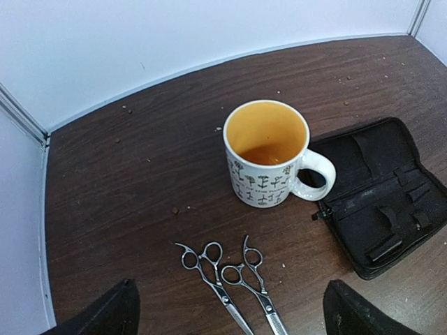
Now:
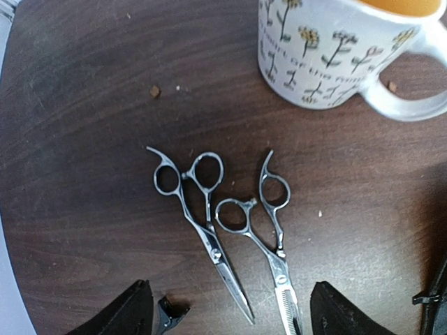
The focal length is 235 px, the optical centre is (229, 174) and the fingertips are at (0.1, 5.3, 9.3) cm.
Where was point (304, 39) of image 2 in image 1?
[248, 179]
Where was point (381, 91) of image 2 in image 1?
[303, 186]
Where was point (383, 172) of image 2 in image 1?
[319, 232]
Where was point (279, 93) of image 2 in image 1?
[246, 203]
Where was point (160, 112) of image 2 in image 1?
[180, 222]
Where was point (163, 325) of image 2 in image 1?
out of view
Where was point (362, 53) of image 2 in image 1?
[273, 180]
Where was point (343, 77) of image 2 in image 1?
[272, 190]
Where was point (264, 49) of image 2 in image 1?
[234, 182]
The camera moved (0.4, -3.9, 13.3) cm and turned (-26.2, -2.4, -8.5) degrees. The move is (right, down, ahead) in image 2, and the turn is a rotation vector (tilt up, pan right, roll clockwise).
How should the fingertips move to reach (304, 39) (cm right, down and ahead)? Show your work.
Same point in image 1: (248, 179)
Lens distortion: too large to triangulate
Depth by eye ~ 9.0 cm
Right of the camera ~ 3.3 cm
Down from the camera ~ -6.0 cm
Offset = (right, down, depth) - fingertips = (3.3, -6.0, 9.0) - (0.1, 5.3, 9.3) = (3.2, -11.3, -0.3) cm
Between the fingers? no
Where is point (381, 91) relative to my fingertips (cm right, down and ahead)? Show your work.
Same point in image 1: (303, 186)
Lens distortion: too large to triangulate
Depth by eye ~ 13.9 cm
Right of the camera ~ 11.0 cm
Down from the camera ~ -6.0 cm
Offset = (right, down, depth) - fingertips = (11.0, -6.0, 13.9) - (0.1, 5.3, 9.3) = (10.9, -11.3, 4.6) cm
Between the fingers? no
